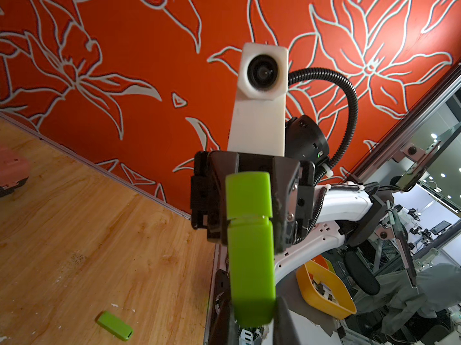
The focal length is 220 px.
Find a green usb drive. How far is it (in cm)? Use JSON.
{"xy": [109, 322], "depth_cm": 35.3}
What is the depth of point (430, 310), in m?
2.040
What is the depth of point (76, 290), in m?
0.361
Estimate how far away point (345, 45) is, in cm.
55.9
